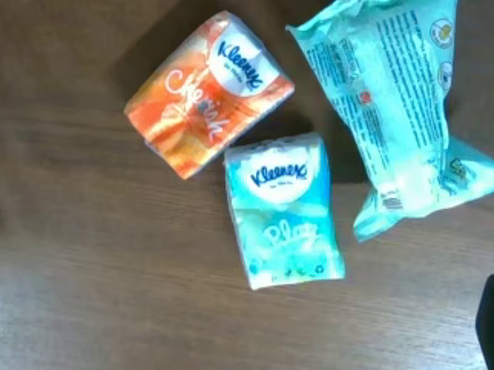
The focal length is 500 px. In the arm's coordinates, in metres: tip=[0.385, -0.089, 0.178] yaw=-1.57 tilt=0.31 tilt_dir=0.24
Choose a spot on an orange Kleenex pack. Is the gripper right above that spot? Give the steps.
Orange Kleenex pack: at (220, 83)
Where the gripper would land: (258, 147)
Offset right in the picture ≈ -0.020 m
Offset up in the picture ≈ 0.032 m
Picture right, in the arm's axes = (cos(yaw), sin(yaw)) = (cos(-1.57), sin(-1.57)) = (0.001, -1.000)
Picture up, in the arm's axes = (-sin(yaw), cos(yaw)) = (1.000, 0.001)
Move = offset right * picture right + offset up * picture up = -0.020 * (0.001, -1.000) + 0.032 * (1.000, 0.001) = (0.032, 0.020) m
New position = tip + move = (0.385, -0.089) + (0.032, 0.020) = (0.417, -0.069) m
Length of the move = sqrt(0.032^2 + 0.020^2) = 0.038 m
Lined up (within 0.02 m)? 0.038 >= 0.02, so no
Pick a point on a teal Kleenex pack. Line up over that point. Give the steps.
Teal Kleenex pack: at (276, 169)
Where the gripper would land: (258, 147)
Offset right in the picture ≈ 0.010 m
Offset up in the picture ≈ -0.010 m
Picture right, in the arm's axes = (cos(yaw), sin(yaw)) = (cos(-1.57), sin(-1.57)) = (0.001, -1.000)
Picture up, in the arm's axes = (-sin(yaw), cos(yaw)) = (1.000, 0.001)
Move = offset right * picture right + offset up * picture up = 0.010 * (0.001, -1.000) + (-0.010) * (1.000, 0.001) = (-0.010, -0.010) m
New position = tip + move = (0.385, -0.089) + (-0.010, -0.010) = (0.375, -0.099) m
Length of the move = sqrt((-0.010)^2 + (-0.010)^2) = 0.014 m
Lined up already (within 0.02 m)? 0.014 < 0.02, so yes
